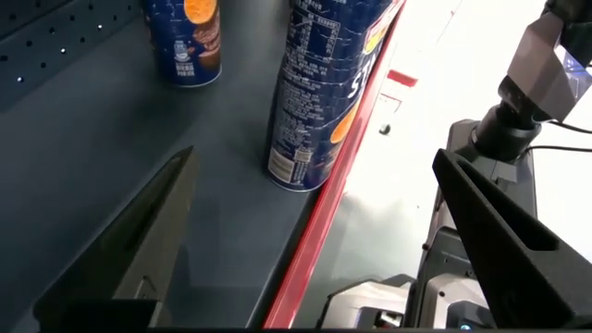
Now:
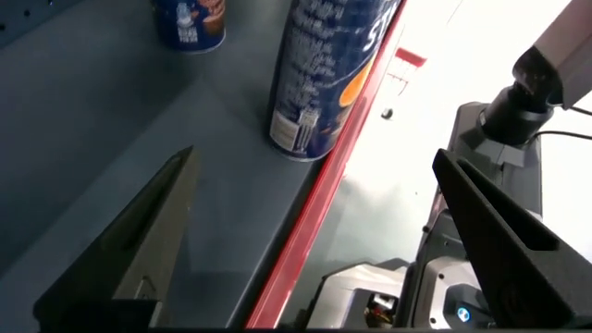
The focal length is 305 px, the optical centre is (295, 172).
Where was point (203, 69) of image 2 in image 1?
[204, 110]
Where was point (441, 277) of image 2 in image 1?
[442, 294]
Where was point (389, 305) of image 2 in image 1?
[397, 323]
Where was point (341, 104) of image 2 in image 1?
[332, 141]
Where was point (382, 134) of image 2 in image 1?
[381, 150]
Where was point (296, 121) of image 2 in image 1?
[291, 158]
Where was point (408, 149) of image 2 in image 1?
[407, 163]
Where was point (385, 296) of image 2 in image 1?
[392, 313]
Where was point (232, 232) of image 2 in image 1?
[236, 265]
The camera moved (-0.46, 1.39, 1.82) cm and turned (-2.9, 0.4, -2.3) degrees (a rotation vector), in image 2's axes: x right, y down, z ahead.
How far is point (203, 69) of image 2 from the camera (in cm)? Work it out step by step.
Match in image 1: (204, 110)
Lens distortion: small
Without the rotation = (204, 110) rotated by (2.9, -0.4, 2.3) degrees = (203, 90)
Disparity in y = 90 - 69 = 21 px
Pixels from centre = 90 - 172 = -82 px
Depth = (focal length · move down - pixels from centre · move ahead) / disparity = (305 · 1.39 - (-82) · 1.82) / 21 = (423.95 - (-149.24)) / 21 = 573.19 / 21 = 27.3 cm
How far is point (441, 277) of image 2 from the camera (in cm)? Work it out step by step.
Match in image 1: (442, 294)
Lens distortion: small
Without the rotation = (442, 294) rotated by (2.9, -0.4, 2.3) degrees = (432, 282)
Disparity in x = 432 - 441 = -9 px, too small to triangulate
Estimated depth ≈ 40.3 cm
